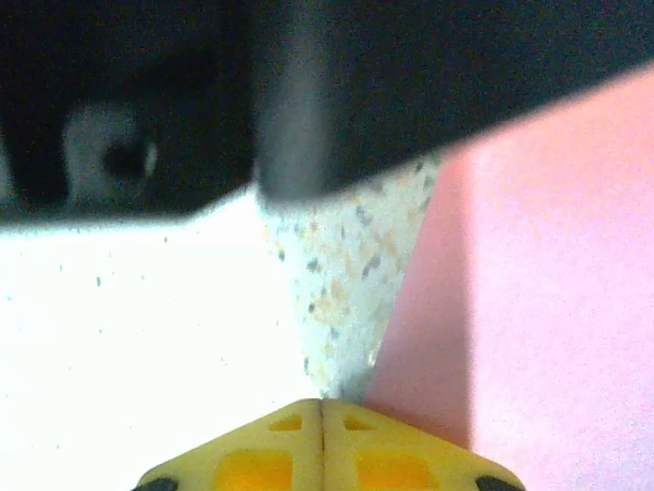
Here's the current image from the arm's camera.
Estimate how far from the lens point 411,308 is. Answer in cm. ~8.2cm
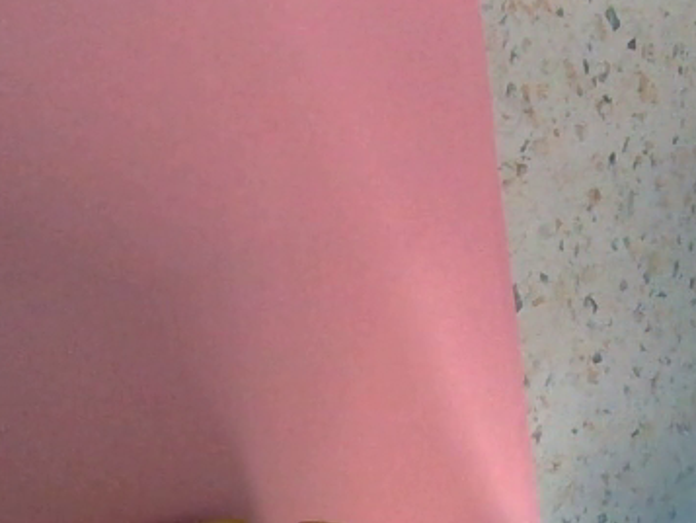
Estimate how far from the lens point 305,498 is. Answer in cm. ~9.9cm
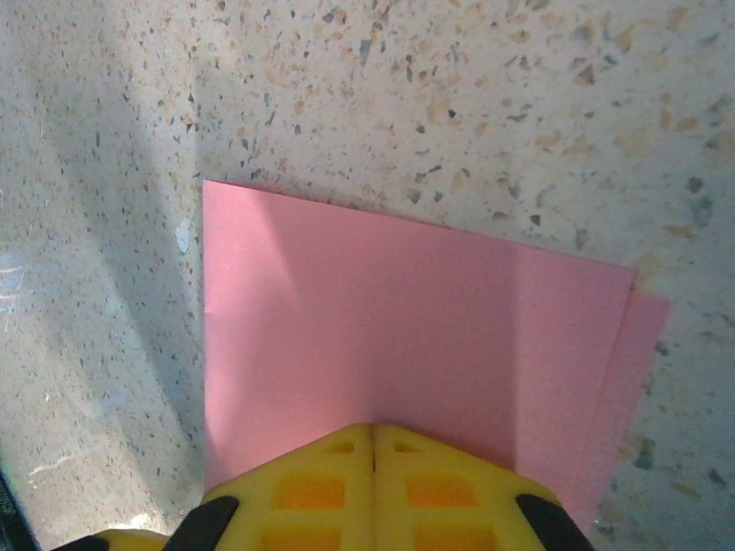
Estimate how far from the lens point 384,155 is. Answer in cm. ~8.4cm
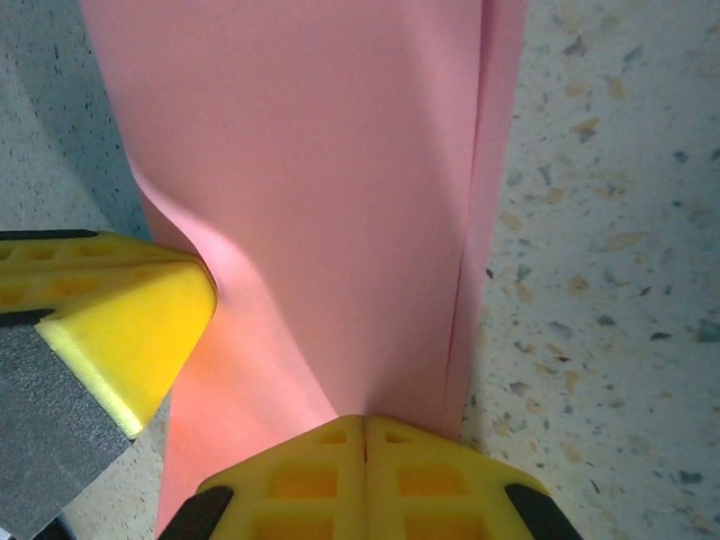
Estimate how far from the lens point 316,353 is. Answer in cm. ~9.9cm
